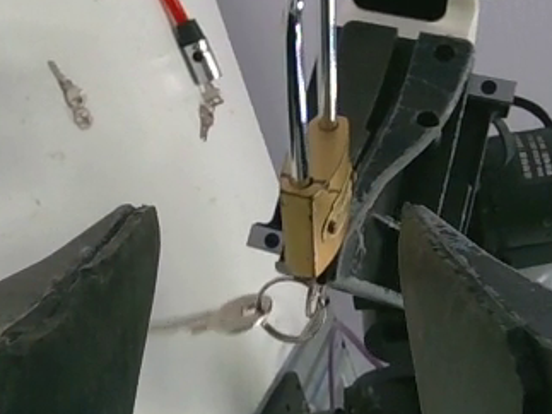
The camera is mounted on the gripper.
The key at x=234, y=319 closer than 600 mm to the fingertips? Yes
The brass padlock at x=315, y=178 closer than 30 mm to the fingertips? Yes
